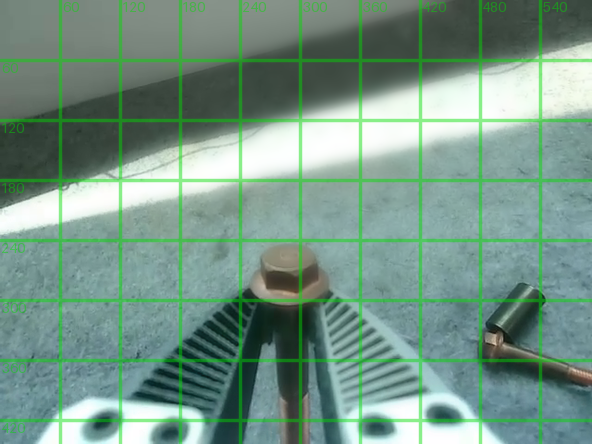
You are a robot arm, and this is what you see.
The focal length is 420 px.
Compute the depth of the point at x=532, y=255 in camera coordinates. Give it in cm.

27.6 centimeters.

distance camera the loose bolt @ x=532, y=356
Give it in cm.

23.8 centimeters.

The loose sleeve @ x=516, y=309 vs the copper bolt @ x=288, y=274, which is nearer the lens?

The copper bolt.

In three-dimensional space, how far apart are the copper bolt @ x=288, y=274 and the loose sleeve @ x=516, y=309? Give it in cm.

20.0 centimeters.

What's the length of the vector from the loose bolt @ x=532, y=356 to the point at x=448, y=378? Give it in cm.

4.8 centimeters.

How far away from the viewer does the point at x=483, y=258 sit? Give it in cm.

28.2 centimeters.

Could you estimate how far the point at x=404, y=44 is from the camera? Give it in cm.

40.3 centimeters.

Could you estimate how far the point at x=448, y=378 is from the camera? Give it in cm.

25.0 centimeters.

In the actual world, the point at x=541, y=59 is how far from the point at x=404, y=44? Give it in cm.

11.9 centimeters.

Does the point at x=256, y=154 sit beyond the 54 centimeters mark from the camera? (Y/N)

N.

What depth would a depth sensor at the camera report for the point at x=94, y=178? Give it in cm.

40.0 centimeters.

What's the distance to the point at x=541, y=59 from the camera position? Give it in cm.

35.9 centimeters.

